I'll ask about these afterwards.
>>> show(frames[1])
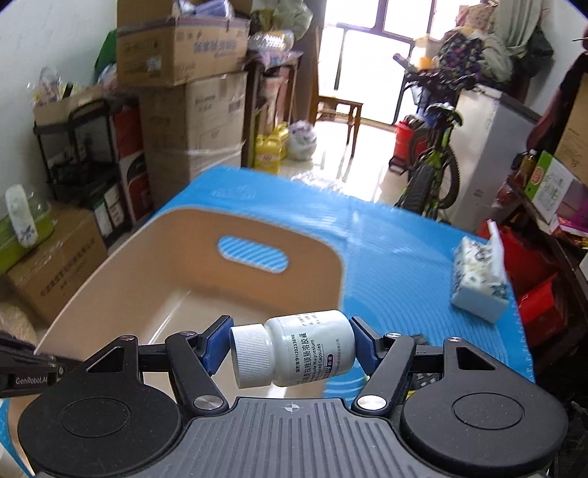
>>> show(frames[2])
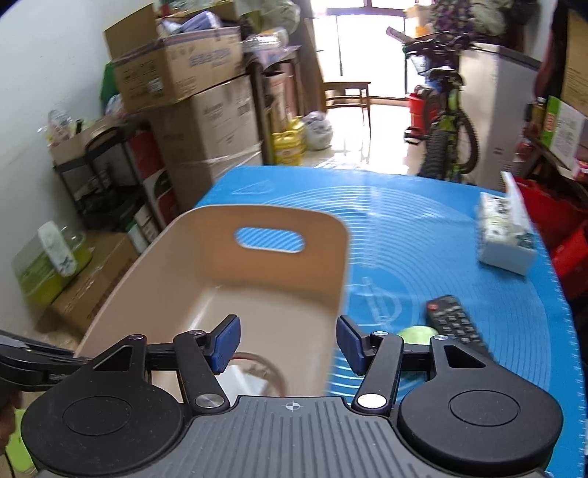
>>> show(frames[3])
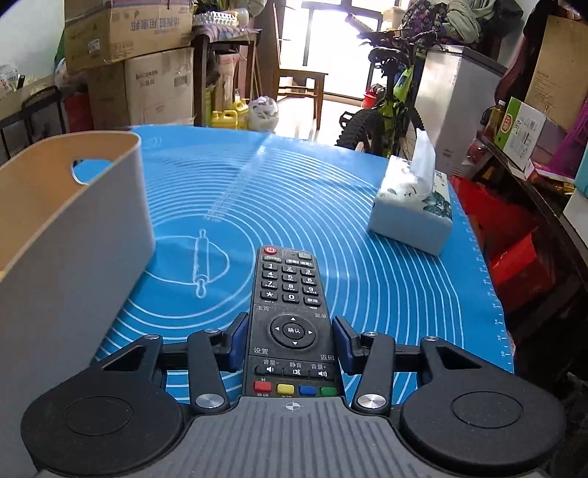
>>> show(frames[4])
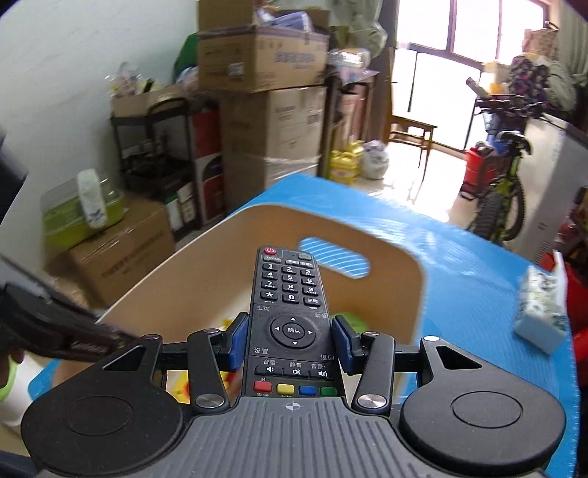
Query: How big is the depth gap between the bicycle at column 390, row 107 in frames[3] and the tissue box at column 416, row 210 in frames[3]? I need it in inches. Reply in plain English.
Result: My estimate is 20.7 inches.
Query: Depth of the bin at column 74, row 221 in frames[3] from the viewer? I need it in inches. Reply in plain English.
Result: 4.6 inches from the camera.
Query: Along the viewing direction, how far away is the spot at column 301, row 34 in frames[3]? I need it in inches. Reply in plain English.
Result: Close to 84.7 inches.
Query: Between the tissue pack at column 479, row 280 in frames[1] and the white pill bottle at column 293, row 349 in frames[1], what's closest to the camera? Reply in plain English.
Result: It's the white pill bottle.
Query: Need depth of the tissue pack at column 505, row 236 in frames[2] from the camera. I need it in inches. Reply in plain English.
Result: The tissue pack at column 505, row 236 in frames[2] sits about 12.0 inches away.
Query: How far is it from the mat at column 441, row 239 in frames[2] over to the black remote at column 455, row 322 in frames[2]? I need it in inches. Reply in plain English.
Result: It's about 6.5 inches.
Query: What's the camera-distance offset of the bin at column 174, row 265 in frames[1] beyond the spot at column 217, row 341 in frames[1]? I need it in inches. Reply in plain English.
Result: Depth difference is 8.1 inches.
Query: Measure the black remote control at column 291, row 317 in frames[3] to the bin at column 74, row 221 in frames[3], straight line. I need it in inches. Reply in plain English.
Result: Looks like 5.2 inches.
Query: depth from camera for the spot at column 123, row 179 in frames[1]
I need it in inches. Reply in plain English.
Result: I'd say 37.5 inches.
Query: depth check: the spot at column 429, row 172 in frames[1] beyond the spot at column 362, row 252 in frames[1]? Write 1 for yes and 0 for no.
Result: 1
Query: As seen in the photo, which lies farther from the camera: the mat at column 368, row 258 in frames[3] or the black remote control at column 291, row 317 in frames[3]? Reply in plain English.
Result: Probably the mat.
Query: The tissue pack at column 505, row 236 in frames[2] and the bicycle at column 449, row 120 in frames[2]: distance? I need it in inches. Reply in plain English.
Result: Straight line: 28.1 inches.
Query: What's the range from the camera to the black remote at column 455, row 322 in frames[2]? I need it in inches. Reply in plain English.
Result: The depth is 10.5 inches.
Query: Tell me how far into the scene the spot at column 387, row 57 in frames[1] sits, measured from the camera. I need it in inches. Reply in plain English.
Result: Maybe 94.3 inches.
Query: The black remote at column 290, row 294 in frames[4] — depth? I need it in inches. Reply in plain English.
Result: Maybe 5.4 inches.
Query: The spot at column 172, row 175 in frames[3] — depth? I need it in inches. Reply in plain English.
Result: Maybe 14.0 inches.
